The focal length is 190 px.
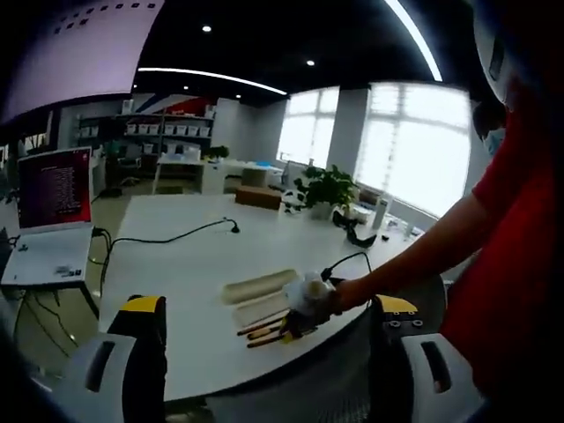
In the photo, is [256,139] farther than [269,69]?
Yes

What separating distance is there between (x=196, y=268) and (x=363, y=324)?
53.1cm

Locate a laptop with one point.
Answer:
(52,189)

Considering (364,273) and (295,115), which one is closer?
(364,273)

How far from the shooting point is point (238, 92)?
519.8cm

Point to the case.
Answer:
(261, 287)

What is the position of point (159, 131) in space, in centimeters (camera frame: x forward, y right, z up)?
(436.7, -343.3, 243.0)

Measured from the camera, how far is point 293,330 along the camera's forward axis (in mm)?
331

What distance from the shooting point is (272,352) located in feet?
1.028

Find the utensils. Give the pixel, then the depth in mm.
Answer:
(263, 330), 366 mm

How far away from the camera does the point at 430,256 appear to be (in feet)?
0.706

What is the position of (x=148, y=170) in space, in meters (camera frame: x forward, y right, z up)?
(4.503, -3.779, 1.284)

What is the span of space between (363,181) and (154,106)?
239.49 inches

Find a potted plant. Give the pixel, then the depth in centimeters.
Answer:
(328, 187), 119.0 centimeters

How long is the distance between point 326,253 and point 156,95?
21.170 feet

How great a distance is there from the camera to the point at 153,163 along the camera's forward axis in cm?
454.3

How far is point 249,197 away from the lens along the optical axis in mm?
1205

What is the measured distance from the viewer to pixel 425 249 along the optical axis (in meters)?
0.227

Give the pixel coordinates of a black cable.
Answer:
(169,241)

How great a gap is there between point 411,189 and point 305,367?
2.665 metres

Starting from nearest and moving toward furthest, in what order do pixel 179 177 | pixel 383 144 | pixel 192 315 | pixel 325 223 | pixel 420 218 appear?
pixel 192 315
pixel 325 223
pixel 420 218
pixel 383 144
pixel 179 177

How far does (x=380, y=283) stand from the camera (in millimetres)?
267
